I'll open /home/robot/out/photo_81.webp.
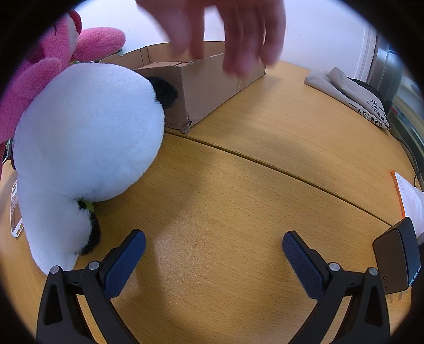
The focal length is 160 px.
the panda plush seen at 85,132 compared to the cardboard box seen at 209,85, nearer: The panda plush
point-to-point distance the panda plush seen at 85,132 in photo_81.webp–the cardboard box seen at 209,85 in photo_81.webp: 15.4 centimeters
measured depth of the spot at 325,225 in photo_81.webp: 11.5 centimeters
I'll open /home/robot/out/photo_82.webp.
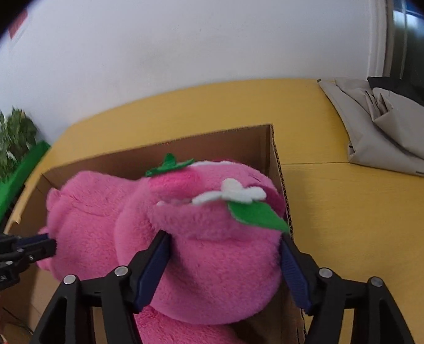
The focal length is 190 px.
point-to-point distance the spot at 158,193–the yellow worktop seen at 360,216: 23.7 centimeters
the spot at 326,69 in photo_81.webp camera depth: 50.0 centimeters
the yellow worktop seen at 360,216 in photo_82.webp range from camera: 18.4 centimeters
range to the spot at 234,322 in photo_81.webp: 7.7 centimeters
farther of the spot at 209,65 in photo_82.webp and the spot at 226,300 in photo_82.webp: The spot at 209,65 in photo_82.webp
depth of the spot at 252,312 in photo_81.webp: 8.0 centimeters
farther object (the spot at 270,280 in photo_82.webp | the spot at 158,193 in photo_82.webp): The spot at 158,193 in photo_82.webp
